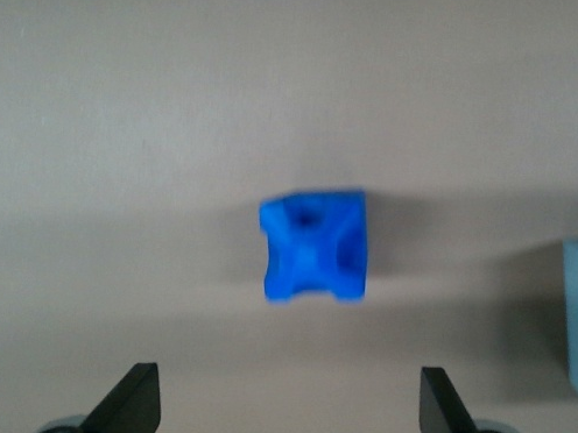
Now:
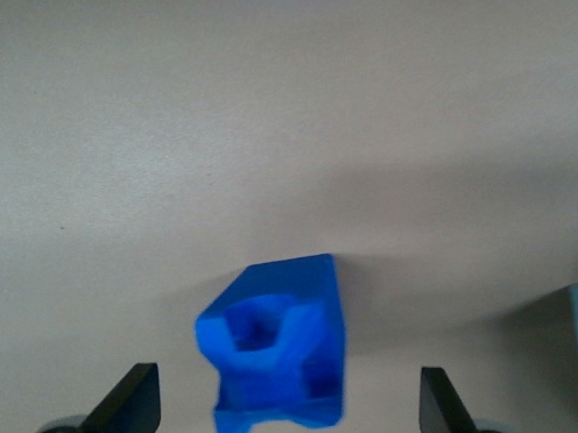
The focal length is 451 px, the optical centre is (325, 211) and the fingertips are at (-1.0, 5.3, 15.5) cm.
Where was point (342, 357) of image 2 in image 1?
[364, 272]
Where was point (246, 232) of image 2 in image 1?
[295, 162]
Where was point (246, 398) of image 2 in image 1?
[293, 269]
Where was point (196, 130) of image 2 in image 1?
[264, 74]
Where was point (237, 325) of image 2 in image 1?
[290, 215]
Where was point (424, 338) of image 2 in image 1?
[432, 272]
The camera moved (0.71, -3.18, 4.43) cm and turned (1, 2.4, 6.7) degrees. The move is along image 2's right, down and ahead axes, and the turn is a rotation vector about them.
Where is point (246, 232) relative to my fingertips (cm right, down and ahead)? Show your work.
Same point in image 1: (295, 162)
Lens distortion: small
With the camera's turn undone = (295, 162) rotated by (-1, -2.4, -6.7) degrees = (271, 175)
Shift in y = 175 - 232 = -57 px
Pixels from centre = 175 - 211 = -36 px
Depth = (focal length * move down - pixels from centre * move ahead) / shift = (451 * (-3.18) - (-36) * 4.43) / (-57) = (-1434.18 - (-159.48)) / (-57) = -1274.7 / (-57) = 22.4 cm
Right of the camera = (x - centre x) * depth / focal length = (246 - 325) * 22.4 / 451 = -3.9 cm
Down from the camera = (y - centre y) * depth / focal length = (232 - 211) * 22.4 / 451 = 1.0 cm
Offset = (right, down, depth) - fingertips = (-3.9, 1.0, 22.4) - (-1.0, 5.3, 15.5) = (-2.9, -4.3, 6.9) cm
Between the fingers? no
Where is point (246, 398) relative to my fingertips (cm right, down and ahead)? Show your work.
Same point in image 1: (293, 269)
Lens distortion: small
With the camera's turn undone = (293, 269) rotated by (-1, -2.4, -6.7) degrees = (281, 282)
Shift in y = 282 - 398 = -116 px
Pixels from centre = 282 - 211 = 71 px
Depth = (focal length * move down - pixels from centre * move ahead) / shift = (451 * (-3.18) - 71 * 4.43) / (-116) = (-1434.18 - 314.53) / (-116) = -1748.71 / (-116) = 15.1 cm
Right of the camera = (x - centre x) * depth / focal length = (246 - 325) * 15.1 / 451 = -2.6 cm
Down from the camera = (y - centre y) * depth / focal length = (398 - 211) * 15.1 / 451 = 6.3 cm
Offset = (right, down, depth) - fingertips = (-2.6, 6.3, 15.1) - (-1.0, 5.3, 15.5) = (-1.6, 1.0, -0.4) cm
Between the fingers? yes
